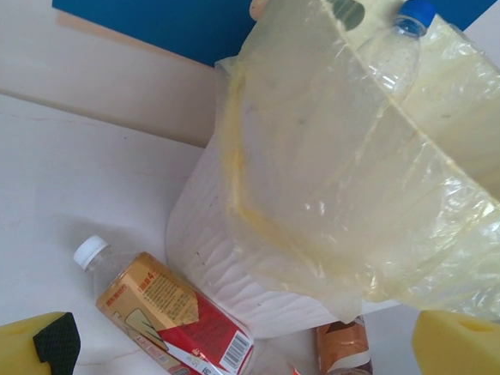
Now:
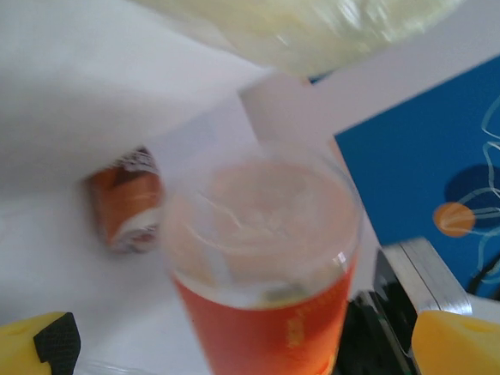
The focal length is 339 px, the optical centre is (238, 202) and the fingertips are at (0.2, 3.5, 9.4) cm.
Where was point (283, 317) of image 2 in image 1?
out of view
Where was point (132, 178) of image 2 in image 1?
[345, 328]
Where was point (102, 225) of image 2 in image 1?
[319, 358]
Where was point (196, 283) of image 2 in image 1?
out of view
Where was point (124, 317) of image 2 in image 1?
out of view
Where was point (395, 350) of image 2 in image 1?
out of view
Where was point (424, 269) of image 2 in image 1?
out of view
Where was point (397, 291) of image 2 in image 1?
out of view
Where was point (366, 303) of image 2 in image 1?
out of view
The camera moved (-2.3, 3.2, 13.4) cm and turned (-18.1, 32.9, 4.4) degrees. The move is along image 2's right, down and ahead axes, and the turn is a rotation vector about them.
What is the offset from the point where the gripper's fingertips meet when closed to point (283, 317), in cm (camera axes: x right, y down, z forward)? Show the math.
Match in image 1: out of view, so can't triangulate
Estimated depth: about 8.5 cm
Right of the camera = (x - centre x) * depth / focal length = (283 - 238) * 8.5 / 339 = 1.1 cm
Down from the camera = (y - centre y) * depth / focal length = (317 - 202) * 8.5 / 339 = 2.9 cm
From the fingertips = (right, down, depth) - fingertips = (1.1, 2.9, 8.5) - (0.2, 3.5, 9.4) = (0.9, -0.6, -0.9) cm
Between the fingers? yes
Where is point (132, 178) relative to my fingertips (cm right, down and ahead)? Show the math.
Match in image 1: (345, 328)
Lens distortion: small
With the camera's turn undone = (345, 328) rotated by (18.1, -32.9, -4.4) degrees = (148, 212)
Disparity in y = 212 - 178 = 34 px
Pixels from centre = 212 - 202 = 10 px
Depth = (focal length * move down - pixels from centre * move ahead) / disparity = (339 * 3.2 - 10 * 13.4) / 34 = (1084.8 - 134) / 34 = 950.8 / 34 = 28.0 cm
Right of the camera = (x - centre x) * depth / focal length = (132 - 238) * 28.0 / 339 = -8.8 cm
Down from the camera = (y - centre y) * depth / focal length = (178 - 202) * 28.0 / 339 = -2.0 cm
From the fingertips = (right, down, depth) - fingertips = (-8.8, -2.0, 28.0) - (0.2, 3.5, 9.4) = (-9.0, -5.5, 18.6) cm
Between the fingers? no
